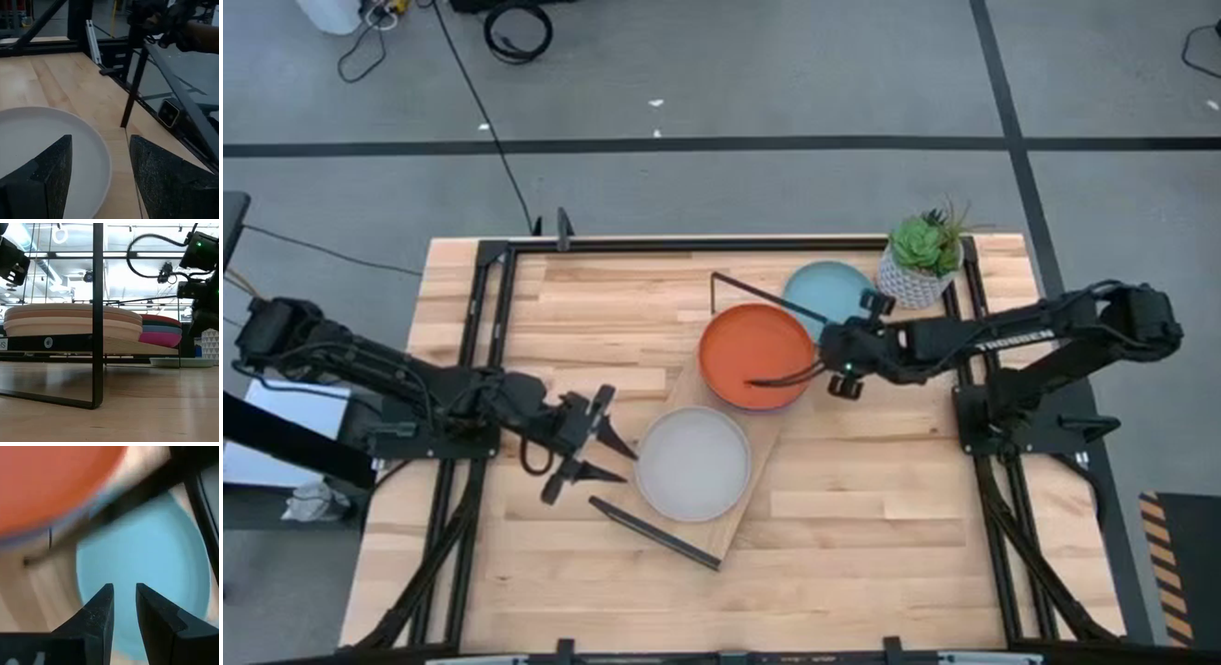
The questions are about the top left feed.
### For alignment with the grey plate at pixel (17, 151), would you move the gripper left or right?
Left

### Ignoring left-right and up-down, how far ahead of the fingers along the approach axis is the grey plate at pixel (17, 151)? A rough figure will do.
Approx. 13 centimetres

